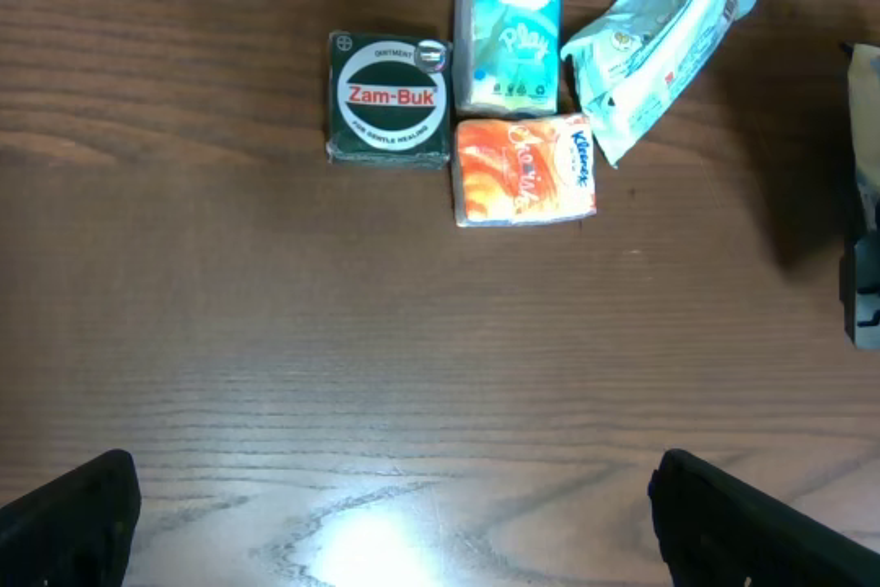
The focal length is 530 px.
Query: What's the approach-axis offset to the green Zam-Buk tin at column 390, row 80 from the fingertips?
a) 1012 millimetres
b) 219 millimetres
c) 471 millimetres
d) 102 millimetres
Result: b) 219 millimetres
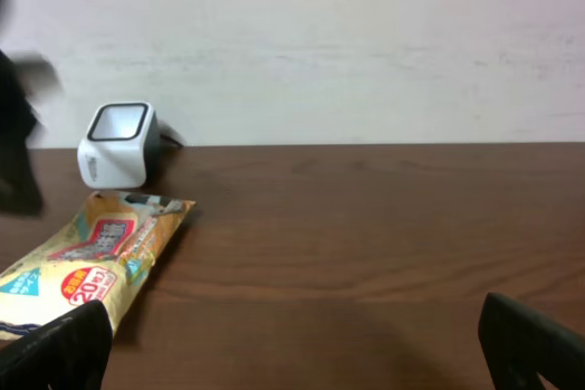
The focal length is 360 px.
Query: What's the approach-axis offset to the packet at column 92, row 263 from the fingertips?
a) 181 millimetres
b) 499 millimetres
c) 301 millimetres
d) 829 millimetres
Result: a) 181 millimetres
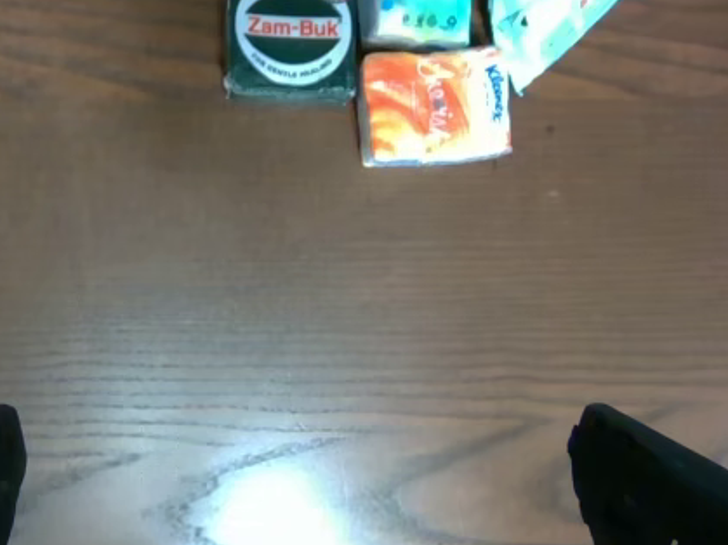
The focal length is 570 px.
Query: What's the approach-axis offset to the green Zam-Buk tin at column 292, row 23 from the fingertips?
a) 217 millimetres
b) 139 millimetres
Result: a) 217 millimetres
